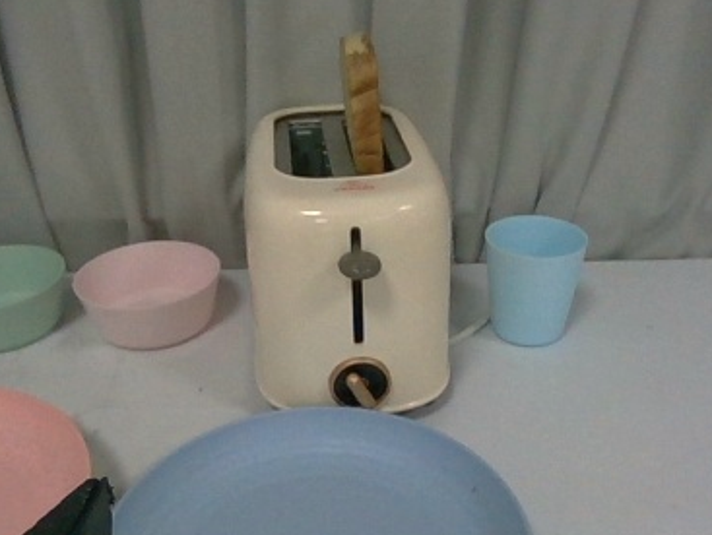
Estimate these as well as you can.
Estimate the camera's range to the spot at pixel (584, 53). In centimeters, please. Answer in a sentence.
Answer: The spot at pixel (584, 53) lies at roughly 61.1cm from the camera.
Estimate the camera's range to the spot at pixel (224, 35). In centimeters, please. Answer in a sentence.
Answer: The spot at pixel (224, 35) lies at roughly 59.2cm from the camera.
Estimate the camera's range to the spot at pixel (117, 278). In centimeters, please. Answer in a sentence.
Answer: The spot at pixel (117, 278) lies at roughly 64.9cm from the camera.
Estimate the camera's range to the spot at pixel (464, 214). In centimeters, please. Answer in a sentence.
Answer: The spot at pixel (464, 214) lies at roughly 68.7cm from the camera.
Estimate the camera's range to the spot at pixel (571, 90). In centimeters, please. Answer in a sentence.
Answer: The spot at pixel (571, 90) lies at roughly 62.8cm from the camera.
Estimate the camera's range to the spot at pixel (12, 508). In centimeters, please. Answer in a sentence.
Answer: The spot at pixel (12, 508) lies at roughly 44.0cm from the camera.
